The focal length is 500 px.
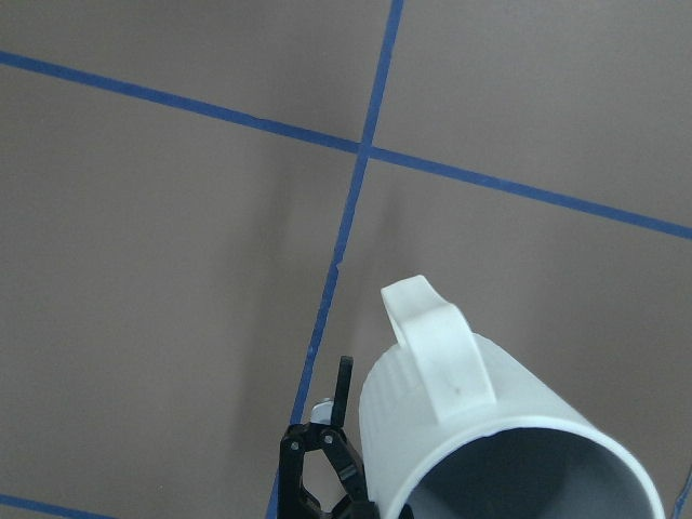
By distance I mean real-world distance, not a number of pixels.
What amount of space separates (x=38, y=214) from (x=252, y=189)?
0.19m

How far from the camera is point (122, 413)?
464mm

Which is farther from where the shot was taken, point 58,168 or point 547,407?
point 58,168

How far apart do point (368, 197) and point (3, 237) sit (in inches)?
12.56

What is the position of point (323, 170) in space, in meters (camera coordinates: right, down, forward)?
(-0.020, -0.080, 0.436)

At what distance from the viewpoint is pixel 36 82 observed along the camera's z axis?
417 mm

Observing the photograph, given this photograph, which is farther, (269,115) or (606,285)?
(606,285)

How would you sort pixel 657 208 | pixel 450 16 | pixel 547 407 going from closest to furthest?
1. pixel 547 407
2. pixel 450 16
3. pixel 657 208

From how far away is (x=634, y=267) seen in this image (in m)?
0.46

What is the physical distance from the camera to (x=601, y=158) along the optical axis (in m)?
0.44

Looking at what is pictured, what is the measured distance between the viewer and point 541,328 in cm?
46.4

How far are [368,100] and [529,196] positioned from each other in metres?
0.17

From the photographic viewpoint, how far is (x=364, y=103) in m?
0.43

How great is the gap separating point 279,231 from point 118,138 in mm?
156

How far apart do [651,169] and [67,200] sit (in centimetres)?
51.1

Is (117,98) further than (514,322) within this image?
No

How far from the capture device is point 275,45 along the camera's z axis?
16.48 inches

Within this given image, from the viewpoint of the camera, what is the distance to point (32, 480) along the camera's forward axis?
471 mm

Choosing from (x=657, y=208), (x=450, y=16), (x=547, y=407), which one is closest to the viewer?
(x=547, y=407)

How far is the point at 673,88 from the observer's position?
434mm

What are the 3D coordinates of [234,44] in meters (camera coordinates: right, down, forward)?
(-0.093, -0.181, 0.417)

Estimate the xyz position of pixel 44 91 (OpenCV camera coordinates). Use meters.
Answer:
(-0.252, -0.143, 0.418)

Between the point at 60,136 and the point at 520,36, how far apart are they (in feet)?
1.31
